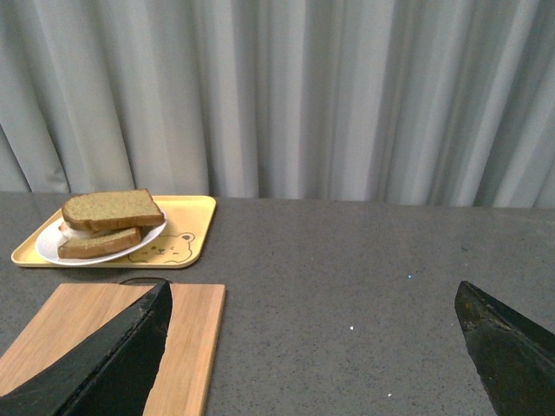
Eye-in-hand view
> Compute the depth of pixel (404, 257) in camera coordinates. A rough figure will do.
57 cm
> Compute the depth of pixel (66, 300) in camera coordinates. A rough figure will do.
47 cm
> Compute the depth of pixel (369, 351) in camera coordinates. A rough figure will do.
41 cm
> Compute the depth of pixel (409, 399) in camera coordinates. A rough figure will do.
36 cm
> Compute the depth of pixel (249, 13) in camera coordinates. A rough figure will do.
61 cm
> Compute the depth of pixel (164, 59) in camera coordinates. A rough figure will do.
61 cm
